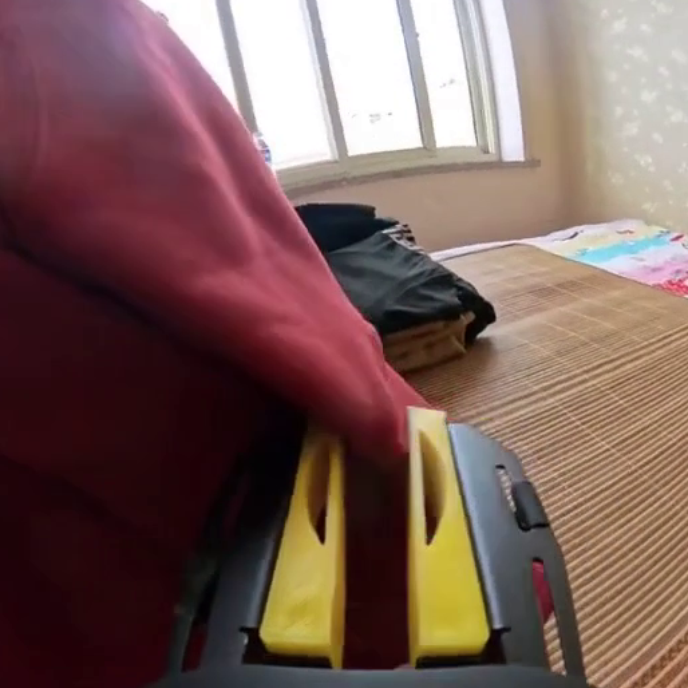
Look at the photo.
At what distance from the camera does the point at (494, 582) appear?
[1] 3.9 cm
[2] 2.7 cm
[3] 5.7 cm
[3] 5.7 cm

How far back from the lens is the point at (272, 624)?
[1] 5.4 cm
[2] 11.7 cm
[1] 5.4 cm

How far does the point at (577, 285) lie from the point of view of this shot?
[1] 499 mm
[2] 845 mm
[2] 845 mm

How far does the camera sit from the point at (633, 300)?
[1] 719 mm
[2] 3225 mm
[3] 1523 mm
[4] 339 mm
[1] 719 mm

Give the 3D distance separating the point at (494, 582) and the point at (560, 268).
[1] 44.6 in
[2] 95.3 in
[1] 44.6 in

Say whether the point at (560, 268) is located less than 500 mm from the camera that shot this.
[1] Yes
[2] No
[2] No

